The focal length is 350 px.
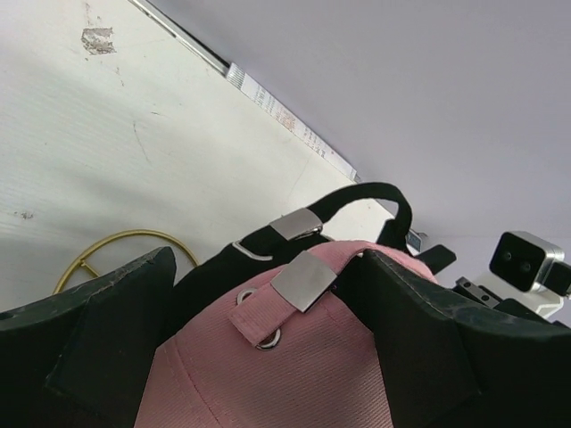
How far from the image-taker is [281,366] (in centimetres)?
12.3

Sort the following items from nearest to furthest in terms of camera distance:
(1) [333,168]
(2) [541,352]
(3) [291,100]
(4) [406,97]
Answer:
1. (2) [541,352]
2. (4) [406,97]
3. (3) [291,100]
4. (1) [333,168]

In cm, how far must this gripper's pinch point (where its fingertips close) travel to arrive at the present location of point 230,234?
24.1

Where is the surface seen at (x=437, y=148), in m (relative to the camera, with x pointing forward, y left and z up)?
(0.521, -0.237, 0.103)

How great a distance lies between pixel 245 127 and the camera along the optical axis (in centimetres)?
41.0

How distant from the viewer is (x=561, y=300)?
0.284 m

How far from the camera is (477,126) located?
1.477ft

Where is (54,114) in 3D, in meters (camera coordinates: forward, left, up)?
(0.255, 0.165, 0.076)

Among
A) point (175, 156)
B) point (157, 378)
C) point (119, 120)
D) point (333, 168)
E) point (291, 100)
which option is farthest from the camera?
point (333, 168)

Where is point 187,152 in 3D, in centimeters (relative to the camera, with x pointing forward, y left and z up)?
(34.5, 9.0, 6.4)

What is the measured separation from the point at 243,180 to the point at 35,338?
0.343 metres

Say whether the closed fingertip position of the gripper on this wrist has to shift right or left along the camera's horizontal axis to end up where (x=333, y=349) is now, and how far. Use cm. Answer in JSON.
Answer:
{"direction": "right", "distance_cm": 2.5}

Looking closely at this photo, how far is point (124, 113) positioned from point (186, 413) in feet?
0.842

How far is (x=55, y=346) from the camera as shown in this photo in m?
0.074

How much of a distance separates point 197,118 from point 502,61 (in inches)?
12.13

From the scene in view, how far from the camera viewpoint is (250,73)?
16.99 inches

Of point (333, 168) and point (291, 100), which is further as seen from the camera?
point (333, 168)

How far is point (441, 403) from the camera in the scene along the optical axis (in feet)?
0.252

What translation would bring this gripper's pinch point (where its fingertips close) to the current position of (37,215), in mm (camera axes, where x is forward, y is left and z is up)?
(95, 165, 18)

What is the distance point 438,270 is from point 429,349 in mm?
261

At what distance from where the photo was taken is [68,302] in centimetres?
8.7

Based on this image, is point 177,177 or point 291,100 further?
point 291,100

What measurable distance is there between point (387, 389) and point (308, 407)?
27mm

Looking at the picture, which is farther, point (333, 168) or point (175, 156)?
point (333, 168)

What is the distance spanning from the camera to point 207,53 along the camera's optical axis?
387 mm

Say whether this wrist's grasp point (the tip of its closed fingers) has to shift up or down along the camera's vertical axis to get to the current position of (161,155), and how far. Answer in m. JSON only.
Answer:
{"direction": "up", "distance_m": 0.074}

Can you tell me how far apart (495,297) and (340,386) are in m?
0.233
